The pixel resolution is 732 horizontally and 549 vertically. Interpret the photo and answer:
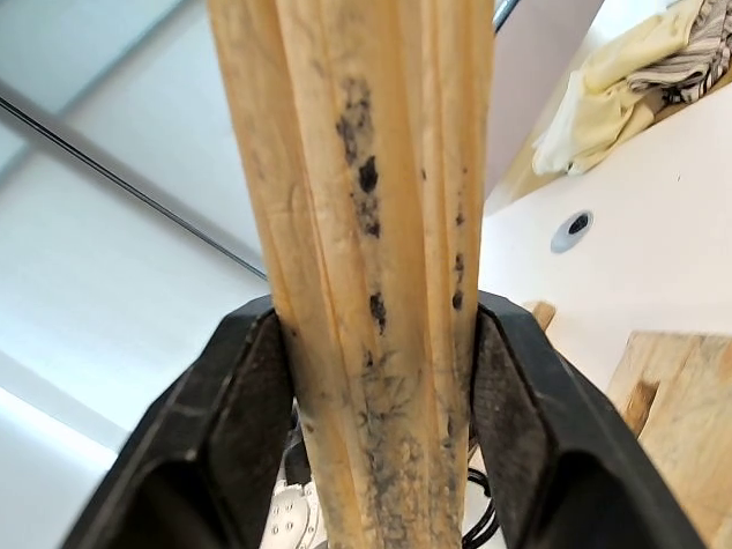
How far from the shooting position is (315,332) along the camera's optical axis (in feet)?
0.231

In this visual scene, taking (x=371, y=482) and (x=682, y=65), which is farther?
(x=682, y=65)

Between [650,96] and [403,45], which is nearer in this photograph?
[403,45]

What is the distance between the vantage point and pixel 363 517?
89 mm

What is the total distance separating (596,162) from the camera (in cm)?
45.1

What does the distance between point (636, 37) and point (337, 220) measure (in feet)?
1.885

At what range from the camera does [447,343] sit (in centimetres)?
7.2

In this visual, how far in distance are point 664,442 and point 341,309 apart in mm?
194

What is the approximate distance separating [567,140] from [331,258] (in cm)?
50.6

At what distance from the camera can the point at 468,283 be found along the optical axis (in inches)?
2.70

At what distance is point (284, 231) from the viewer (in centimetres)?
6.5

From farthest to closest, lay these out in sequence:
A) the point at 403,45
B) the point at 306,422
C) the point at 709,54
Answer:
the point at 709,54, the point at 306,422, the point at 403,45

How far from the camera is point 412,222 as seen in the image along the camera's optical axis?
0.064 meters

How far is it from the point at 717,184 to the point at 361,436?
0.349 meters

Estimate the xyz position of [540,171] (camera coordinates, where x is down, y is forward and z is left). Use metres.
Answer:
(-0.158, 0.540, -0.269)

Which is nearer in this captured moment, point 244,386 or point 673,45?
point 244,386

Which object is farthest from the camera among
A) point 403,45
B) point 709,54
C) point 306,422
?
point 709,54

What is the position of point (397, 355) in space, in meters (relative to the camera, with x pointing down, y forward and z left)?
(0.017, 0.071, -0.007)

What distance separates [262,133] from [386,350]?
0.152 ft

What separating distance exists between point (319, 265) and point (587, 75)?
1.798ft

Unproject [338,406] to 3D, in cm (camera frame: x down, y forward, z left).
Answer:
(2.9, 7.6, 0.6)

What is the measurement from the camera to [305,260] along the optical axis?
0.066 m

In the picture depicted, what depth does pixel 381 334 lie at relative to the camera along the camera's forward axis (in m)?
0.070
